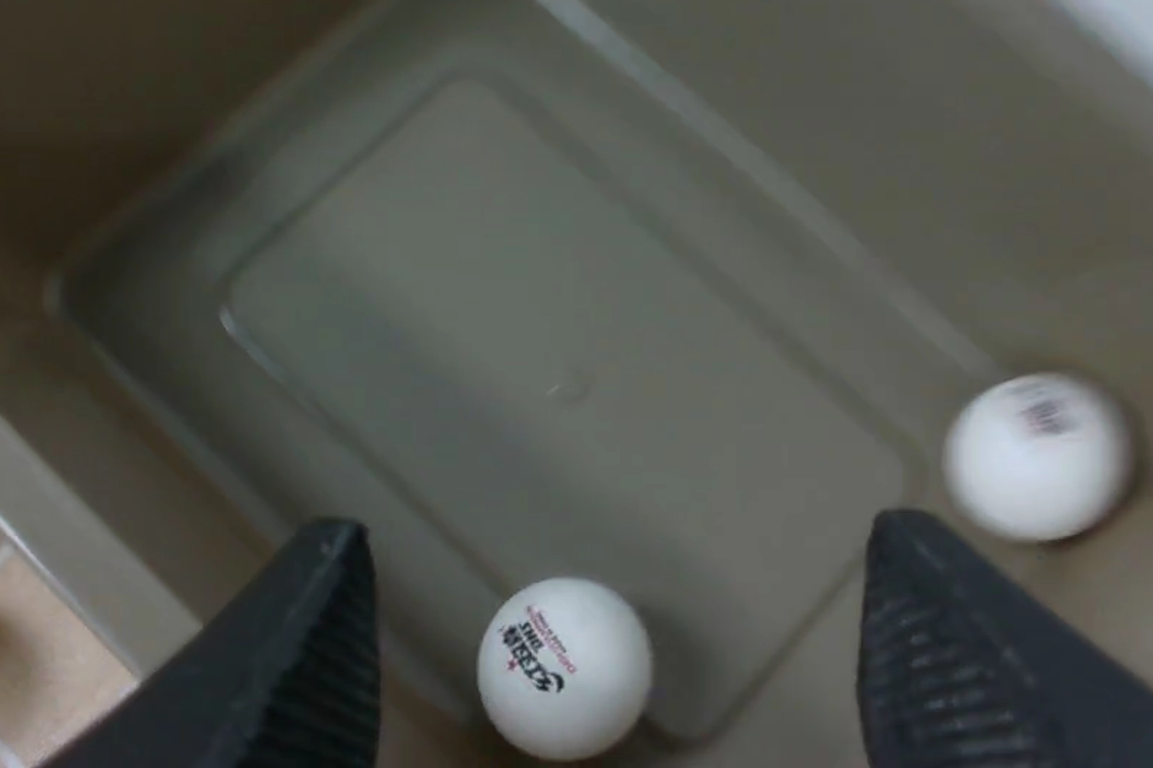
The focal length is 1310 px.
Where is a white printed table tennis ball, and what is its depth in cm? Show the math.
Position in the image: (567, 654)
Endpoints: (478, 669), (652, 669)
Size in pixels = 652 − 478 = 174 px
Physical size ≈ 3.9 cm
Distance from the camera = focal length × physical size ÷ size in pixels = 1310 × 3.9 ÷ 174 = 29.4 cm
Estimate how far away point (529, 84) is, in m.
0.38
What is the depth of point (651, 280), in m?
0.36
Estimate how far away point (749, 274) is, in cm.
36.3
